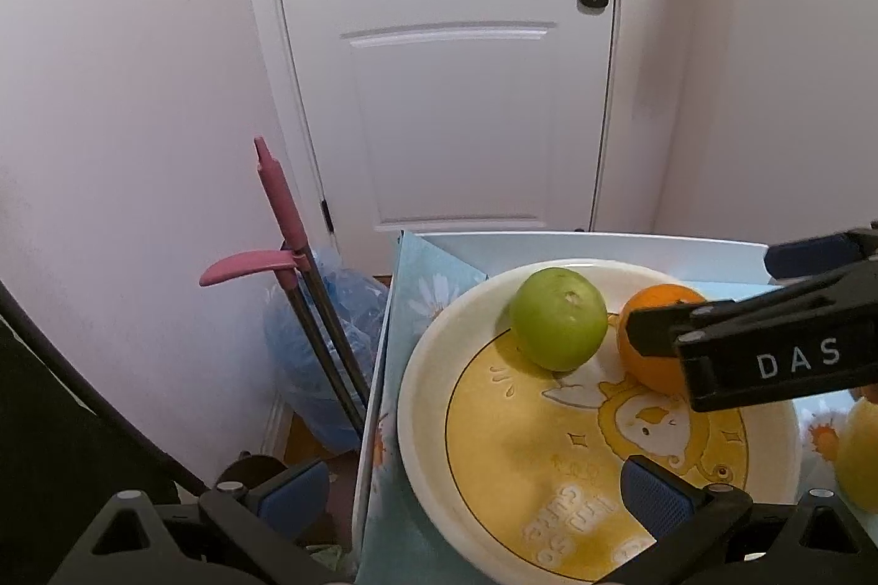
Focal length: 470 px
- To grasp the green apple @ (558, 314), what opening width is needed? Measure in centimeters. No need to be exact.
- approx. 5 cm
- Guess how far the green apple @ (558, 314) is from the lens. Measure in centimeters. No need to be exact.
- approx. 22 cm
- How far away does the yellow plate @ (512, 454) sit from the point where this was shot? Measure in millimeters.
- approx. 226 mm
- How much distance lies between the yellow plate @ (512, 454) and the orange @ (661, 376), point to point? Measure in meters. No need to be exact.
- approx. 0.09 m
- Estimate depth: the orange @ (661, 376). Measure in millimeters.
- approx. 224 mm
